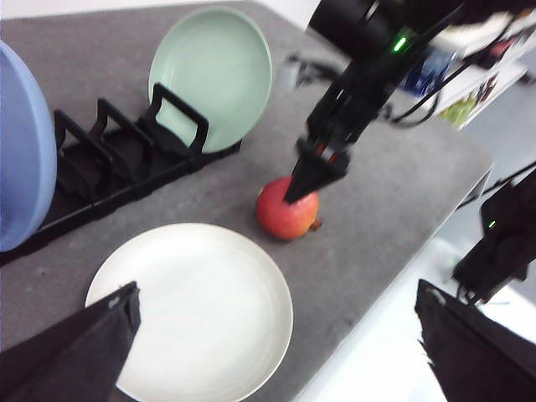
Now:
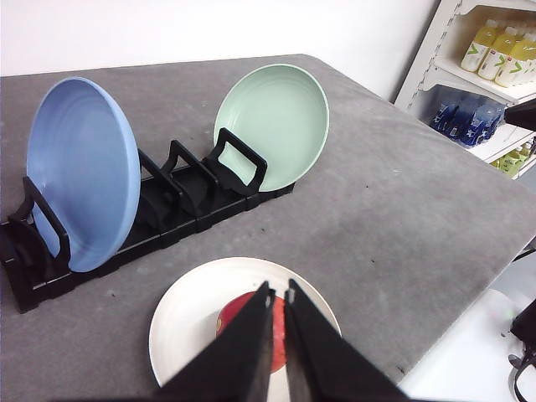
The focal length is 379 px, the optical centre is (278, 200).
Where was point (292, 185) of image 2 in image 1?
[238, 144]
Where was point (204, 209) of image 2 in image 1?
[142, 175]
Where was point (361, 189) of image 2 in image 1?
hidden
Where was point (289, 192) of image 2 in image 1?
[235, 152]
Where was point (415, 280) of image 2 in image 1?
[363, 234]
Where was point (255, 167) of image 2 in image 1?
[195, 125]
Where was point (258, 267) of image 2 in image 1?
[203, 233]
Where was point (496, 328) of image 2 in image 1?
[439, 275]
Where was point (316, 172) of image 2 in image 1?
[264, 129]
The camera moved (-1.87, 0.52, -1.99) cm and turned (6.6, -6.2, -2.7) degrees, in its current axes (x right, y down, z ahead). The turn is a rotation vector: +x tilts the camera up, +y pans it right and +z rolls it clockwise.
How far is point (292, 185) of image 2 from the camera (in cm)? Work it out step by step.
Same point in image 1: (238, 144)
Lens distortion: small
With the camera's turn undone = (238, 144) rotated by (-6.6, 6.2, 2.7) degrees = (281, 187)
Disparity in x = 281 - 292 = -11 px
Pixels from centre = 281 - 278 = 3 px
Depth = (focal length * move right - pixels from centre * move ahead) / disparity = (379 * (-1.87) - 3 * (-1.99)) / (-11) = (-708.73 - (-5.97)) / (-11) = -702.76 / (-11) = 63.9 cm
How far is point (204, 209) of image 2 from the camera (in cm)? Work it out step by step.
Same point in image 1: (142, 175)
Lens distortion: small
With the camera's turn undone = (142, 175) rotated by (-6.6, 6.2, 2.7) degrees = (187, 214)
Disparity in x = 187 - 204 = -17 px
Pixels from centre = 187 - 278 = -91 px
Depth = (focal length * move right - pixels from centre * move ahead) / disparity = (379 * (-1.87) - (-91) * (-1.99)) / (-17) = (-708.73 - 181.09) / (-17) = -889.82 / (-17) = 52.3 cm
